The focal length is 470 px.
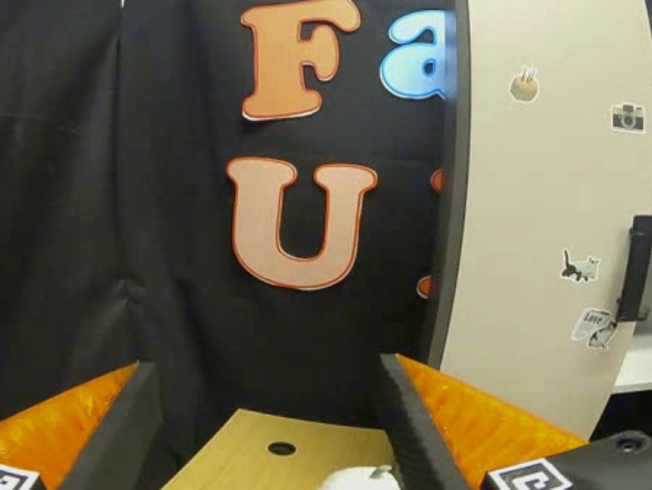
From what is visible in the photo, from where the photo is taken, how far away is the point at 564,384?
1.860ft

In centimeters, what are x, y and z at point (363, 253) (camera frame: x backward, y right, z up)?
(-106.4, 8.7, -2.5)

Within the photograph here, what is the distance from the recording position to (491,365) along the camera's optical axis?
0.58 m

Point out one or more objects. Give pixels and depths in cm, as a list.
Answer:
- black handle [639,269]: 48.4 cm

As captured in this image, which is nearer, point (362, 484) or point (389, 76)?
point (362, 484)

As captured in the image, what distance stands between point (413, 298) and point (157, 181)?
2.285 feet

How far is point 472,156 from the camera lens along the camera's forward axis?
0.55 m

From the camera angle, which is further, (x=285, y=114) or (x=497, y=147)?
(x=285, y=114)

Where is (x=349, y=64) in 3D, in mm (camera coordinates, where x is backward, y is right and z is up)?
(-993, 62, 465)

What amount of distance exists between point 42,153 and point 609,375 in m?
1.06

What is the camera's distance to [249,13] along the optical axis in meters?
1.01

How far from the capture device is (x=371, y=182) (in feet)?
3.35

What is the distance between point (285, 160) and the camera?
105.3 cm

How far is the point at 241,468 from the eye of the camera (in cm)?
86.0

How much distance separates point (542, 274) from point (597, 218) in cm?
10.6

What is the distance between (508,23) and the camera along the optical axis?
50.7 centimetres

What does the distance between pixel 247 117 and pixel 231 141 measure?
0.257 ft
